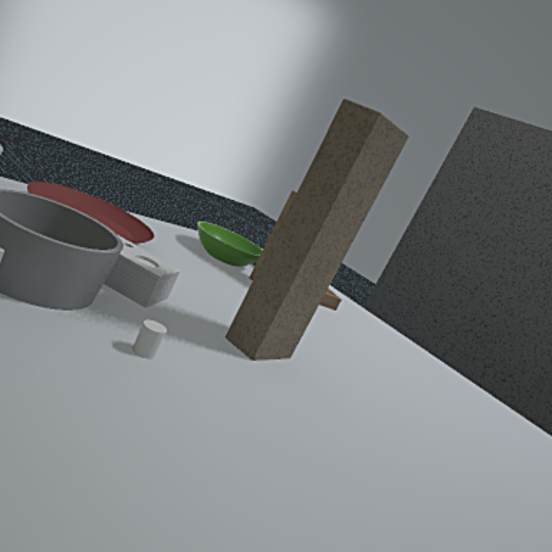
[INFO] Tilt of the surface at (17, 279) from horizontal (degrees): 84
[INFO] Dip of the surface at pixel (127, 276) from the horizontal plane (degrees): 90
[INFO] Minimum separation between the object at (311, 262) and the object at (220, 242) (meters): 0.20
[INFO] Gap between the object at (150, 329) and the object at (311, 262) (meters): 0.10
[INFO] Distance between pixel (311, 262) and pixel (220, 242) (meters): 0.27
